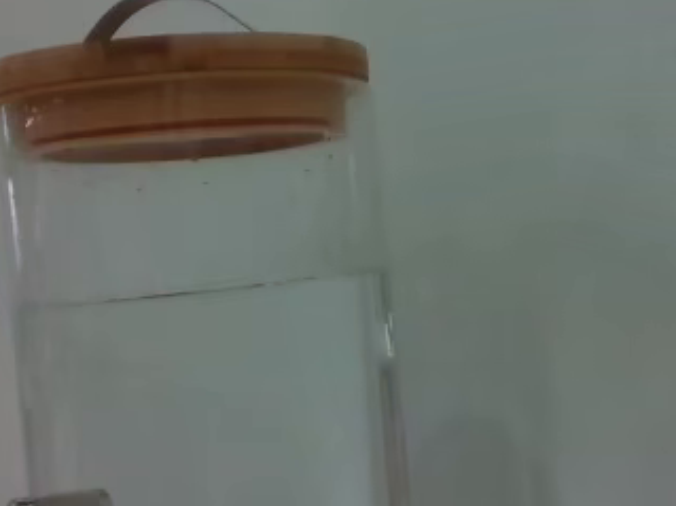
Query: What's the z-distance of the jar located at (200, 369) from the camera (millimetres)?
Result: About 462 millimetres.
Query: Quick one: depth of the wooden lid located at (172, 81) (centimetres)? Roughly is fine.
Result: About 45 centimetres.
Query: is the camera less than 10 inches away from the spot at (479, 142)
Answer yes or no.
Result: No.
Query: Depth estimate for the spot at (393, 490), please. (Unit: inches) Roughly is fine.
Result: About 20 inches.
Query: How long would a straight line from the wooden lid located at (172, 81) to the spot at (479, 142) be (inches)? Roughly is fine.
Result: About 8 inches.
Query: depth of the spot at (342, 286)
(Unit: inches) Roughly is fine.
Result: About 19 inches.
